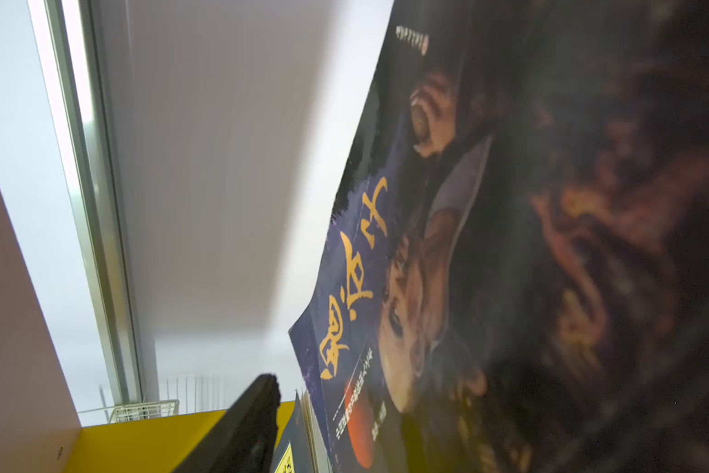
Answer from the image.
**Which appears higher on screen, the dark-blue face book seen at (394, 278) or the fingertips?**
The dark-blue face book seen at (394, 278).

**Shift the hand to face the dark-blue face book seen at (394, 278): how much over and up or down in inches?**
0.3 inches right / 0.4 inches up.

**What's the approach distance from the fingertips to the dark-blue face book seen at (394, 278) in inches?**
1.5 inches.

